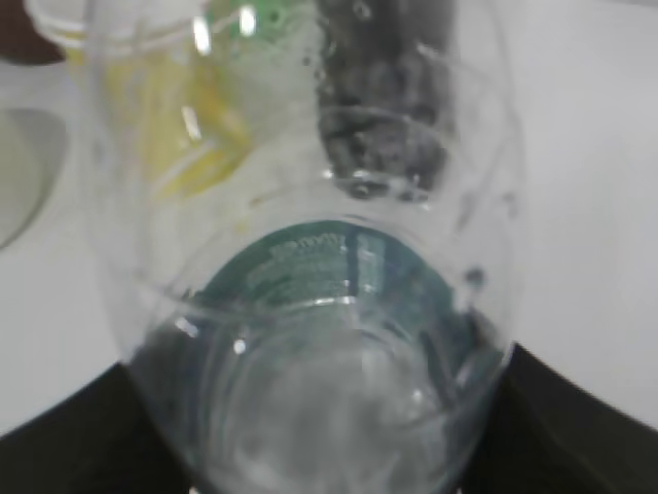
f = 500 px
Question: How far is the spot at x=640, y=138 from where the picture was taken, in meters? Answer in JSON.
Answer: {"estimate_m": 0.218}

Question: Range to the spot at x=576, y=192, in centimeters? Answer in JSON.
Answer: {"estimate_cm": 20.3}

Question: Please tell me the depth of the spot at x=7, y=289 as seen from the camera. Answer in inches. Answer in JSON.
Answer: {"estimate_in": 7.8}

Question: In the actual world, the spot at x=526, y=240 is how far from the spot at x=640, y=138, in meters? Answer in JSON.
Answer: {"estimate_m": 0.077}

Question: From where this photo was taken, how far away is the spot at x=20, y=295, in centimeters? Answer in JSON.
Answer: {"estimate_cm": 19.7}

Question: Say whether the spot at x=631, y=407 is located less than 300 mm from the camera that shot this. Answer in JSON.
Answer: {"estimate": true}

